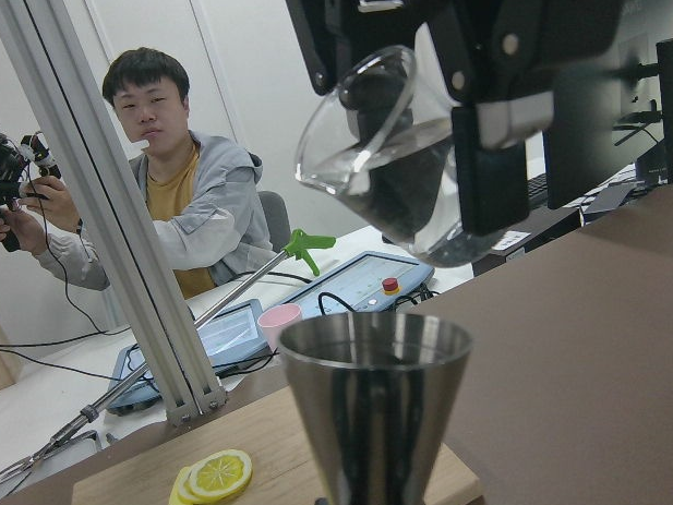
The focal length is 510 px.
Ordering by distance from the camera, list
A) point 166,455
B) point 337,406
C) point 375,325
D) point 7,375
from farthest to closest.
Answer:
1. point 7,375
2. point 166,455
3. point 375,325
4. point 337,406

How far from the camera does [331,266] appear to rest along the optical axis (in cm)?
120.3

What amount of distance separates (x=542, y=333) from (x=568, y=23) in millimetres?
501

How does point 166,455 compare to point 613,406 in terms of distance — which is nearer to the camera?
point 613,406

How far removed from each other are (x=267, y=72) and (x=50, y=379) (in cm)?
182.7

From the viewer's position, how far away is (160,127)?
1.189m

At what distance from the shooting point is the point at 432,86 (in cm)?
17.0

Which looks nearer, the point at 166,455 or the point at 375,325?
the point at 375,325

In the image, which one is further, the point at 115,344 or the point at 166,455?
the point at 115,344

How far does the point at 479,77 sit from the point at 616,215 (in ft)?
2.564

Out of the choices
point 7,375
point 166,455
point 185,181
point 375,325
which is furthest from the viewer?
point 185,181

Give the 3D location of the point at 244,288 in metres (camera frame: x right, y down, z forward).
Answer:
(-0.189, 0.074, 1.043)

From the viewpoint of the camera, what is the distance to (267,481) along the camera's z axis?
449 mm

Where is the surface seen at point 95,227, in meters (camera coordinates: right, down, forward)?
(-0.242, -0.025, 0.508)

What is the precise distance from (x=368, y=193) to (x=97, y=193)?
40.8 cm

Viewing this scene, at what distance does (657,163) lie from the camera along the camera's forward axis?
1096mm

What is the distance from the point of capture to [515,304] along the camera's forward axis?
0.647 metres

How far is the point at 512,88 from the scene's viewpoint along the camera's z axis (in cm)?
14.3

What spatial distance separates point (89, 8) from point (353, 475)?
2450mm

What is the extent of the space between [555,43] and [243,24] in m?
2.497

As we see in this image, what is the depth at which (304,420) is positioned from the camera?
0.161 metres

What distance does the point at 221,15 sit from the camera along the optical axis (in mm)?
2316

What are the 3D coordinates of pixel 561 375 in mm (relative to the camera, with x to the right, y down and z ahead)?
(222, 122, 502)
